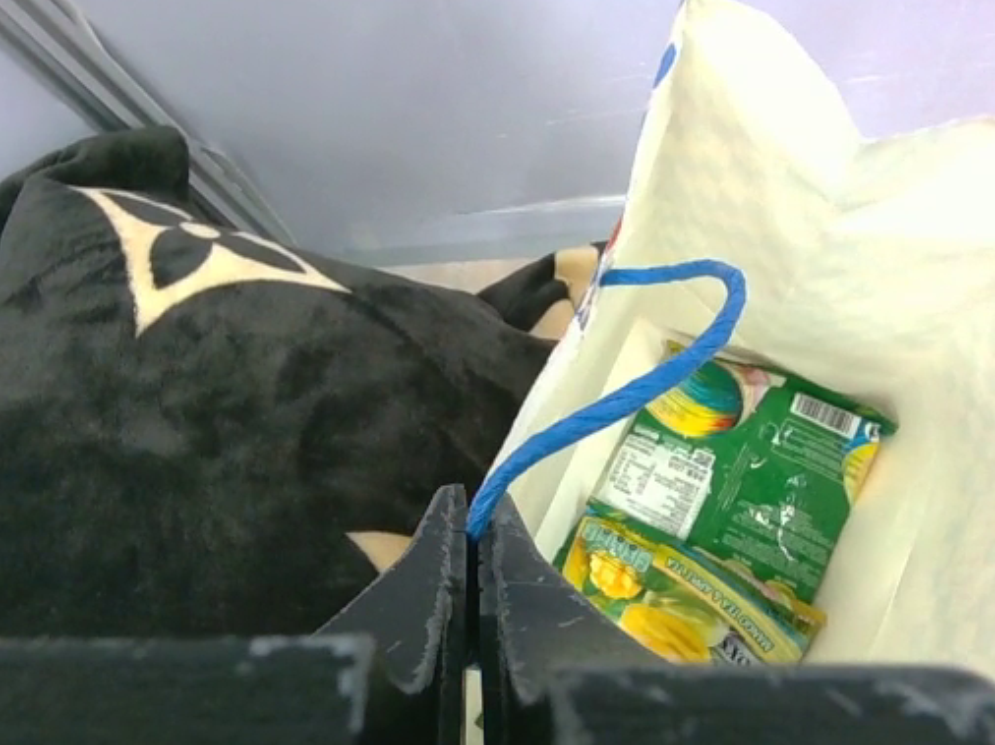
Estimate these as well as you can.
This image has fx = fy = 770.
Compared with the jaws, the green packet is off to the right.
The remaining forward travel before the fingers are even with the green packet is 17cm.
